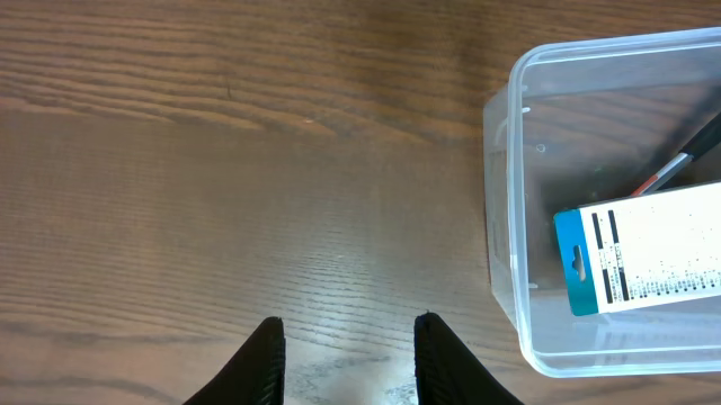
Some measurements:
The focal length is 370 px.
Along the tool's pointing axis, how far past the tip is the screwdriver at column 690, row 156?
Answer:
20.1 cm.
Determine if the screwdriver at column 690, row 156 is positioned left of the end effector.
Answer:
Nope.
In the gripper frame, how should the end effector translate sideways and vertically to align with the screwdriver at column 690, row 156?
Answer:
Right: 25.6 cm / down: 2.0 cm.
